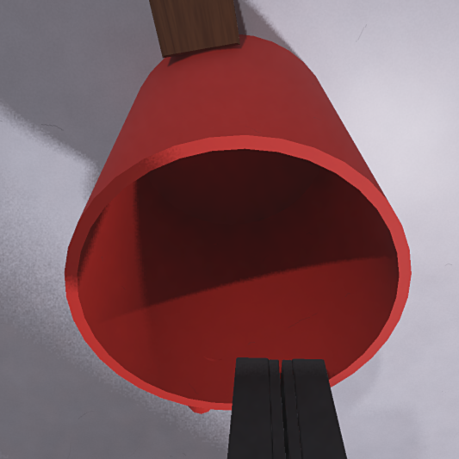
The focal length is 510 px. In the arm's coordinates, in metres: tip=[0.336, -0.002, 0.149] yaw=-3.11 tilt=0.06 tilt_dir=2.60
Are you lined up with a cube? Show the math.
Cube: pixel (194, 22)
Where the gripper would land: (254, 179)
Offset right in the picture ≈ -0.023 m
Offset up in the picture ≈ 0.067 m
Picture right, in the arm's axes = (cos(yaw), sin(yaw)) = (cos(-3.11), sin(-3.11)) = (-1.000, -0.032)
Picture up, in the arm's axes = (-sin(yaw), cos(yaw)) = (0.032, -1.000)
Move = offset right × picture right + offset up × picture up = -0.023 × (-1.000, -0.032) + 0.067 × (0.032, -1.000) = (0.025, -0.066) m
New position = tip + move = (0.336, -0.002) + (0.025, -0.066) = (0.361, -0.068) m
Length of the move = √(0.025² + (-0.066)²) = 0.071 m
Lined up (within 0.02 m)? 0.071 ≥ 0.02, so no
